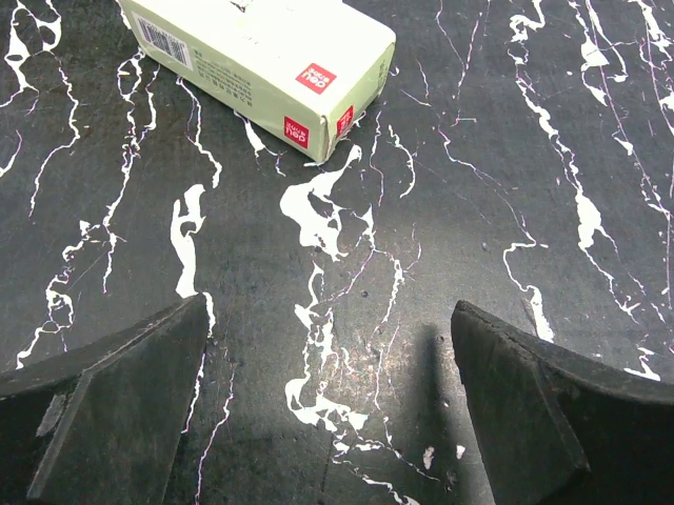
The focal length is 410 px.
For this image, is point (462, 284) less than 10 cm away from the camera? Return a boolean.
False
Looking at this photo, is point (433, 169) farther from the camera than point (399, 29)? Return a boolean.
False
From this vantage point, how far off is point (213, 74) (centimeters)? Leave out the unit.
18.0
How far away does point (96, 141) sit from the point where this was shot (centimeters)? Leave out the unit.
18.4
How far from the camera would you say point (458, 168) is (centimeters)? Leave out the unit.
19.3
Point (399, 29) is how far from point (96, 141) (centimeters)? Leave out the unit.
16.6
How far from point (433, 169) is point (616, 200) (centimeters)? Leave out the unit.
8.8
